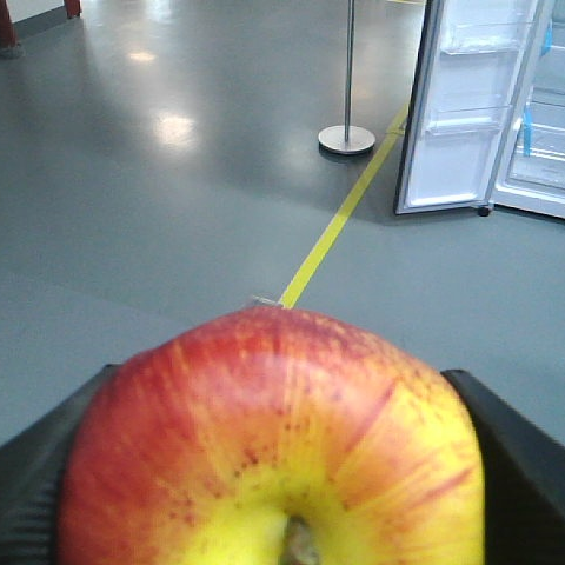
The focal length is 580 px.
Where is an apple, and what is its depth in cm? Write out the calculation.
Location: (276, 436)
Opposite edges: (75, 436), (474, 436)
Apparent span = 474 − 75 = 399 px
Physical span ≈ 6.2 cm
Distance = focal length × physical span ÷ apparent span = 580 × 6.2 ÷ 399 = 9.0 cm
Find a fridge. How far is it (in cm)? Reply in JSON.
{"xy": [527, 85], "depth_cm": 202.2}
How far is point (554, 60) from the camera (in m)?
2.359
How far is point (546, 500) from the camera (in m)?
0.074
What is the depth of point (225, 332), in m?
0.094
